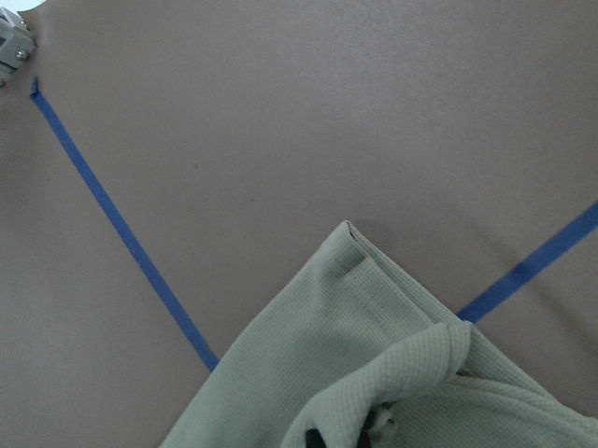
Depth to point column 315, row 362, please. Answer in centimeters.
The estimated depth of point column 315, row 362 from the camera is 25.8 cm.
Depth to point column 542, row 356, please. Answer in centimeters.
The estimated depth of point column 542, row 356 from the camera is 22.2 cm.
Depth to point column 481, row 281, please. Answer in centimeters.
The estimated depth of point column 481, row 281 from the camera is 23.6 cm.
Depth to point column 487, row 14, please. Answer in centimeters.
The estimated depth of point column 487, row 14 from the camera is 25.2 cm.
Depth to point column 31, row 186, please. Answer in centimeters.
The estimated depth of point column 31, row 186 from the camera is 35.4 cm.
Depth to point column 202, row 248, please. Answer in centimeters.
The estimated depth of point column 202, row 248 from the camera is 29.6 cm.
